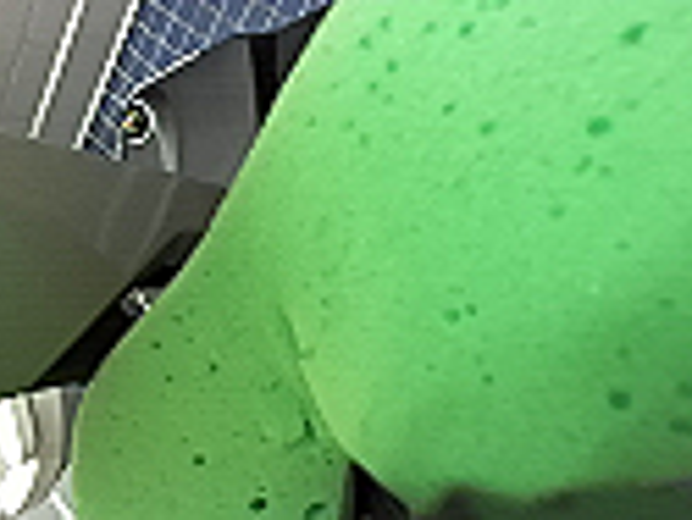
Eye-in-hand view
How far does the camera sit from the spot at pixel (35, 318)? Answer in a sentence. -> I'd estimate 12.5 centimetres.
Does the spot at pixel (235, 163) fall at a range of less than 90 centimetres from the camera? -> Yes.
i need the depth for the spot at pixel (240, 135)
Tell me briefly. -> About 52.4 centimetres.
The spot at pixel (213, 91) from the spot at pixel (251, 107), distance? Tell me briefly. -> Roughly 6.5 centimetres.
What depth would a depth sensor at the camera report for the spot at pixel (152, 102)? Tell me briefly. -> Maybe 58.1 centimetres.
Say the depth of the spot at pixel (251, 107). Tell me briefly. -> 51.9 centimetres.
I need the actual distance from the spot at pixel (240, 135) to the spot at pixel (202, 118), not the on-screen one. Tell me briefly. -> Looks like 6.6 centimetres.
